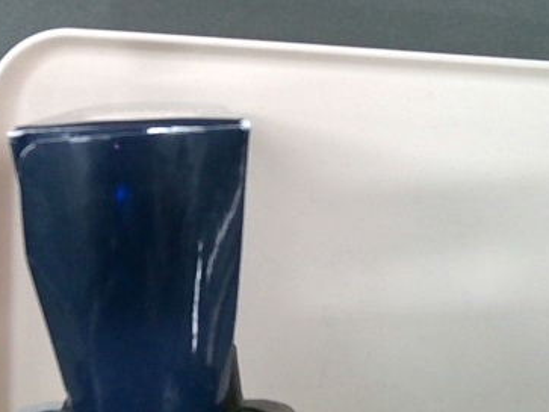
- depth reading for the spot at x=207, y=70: 9.3 inches
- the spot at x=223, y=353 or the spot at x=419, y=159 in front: the spot at x=223, y=353
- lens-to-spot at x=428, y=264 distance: 10.5 inches
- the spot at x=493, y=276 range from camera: 10.7 inches
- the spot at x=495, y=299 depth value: 10.7 inches
